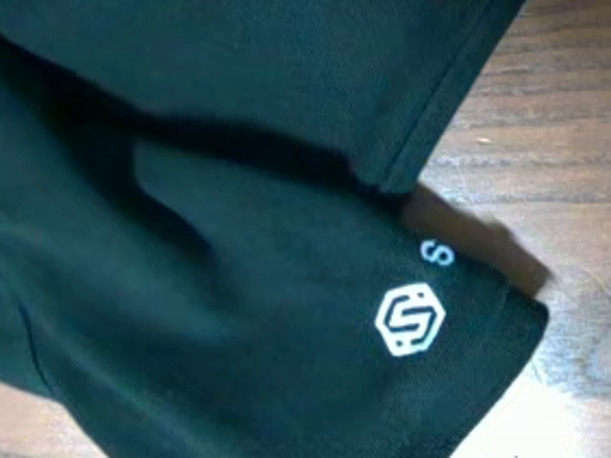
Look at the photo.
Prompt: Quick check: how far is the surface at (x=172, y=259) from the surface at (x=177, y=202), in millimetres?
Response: 15 millimetres

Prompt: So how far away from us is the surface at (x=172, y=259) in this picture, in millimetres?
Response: 193 millimetres

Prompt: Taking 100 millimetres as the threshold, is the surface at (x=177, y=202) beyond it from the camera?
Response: yes

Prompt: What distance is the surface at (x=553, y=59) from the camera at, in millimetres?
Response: 173 millimetres

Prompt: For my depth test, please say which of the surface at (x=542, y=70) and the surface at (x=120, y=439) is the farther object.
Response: the surface at (x=120, y=439)

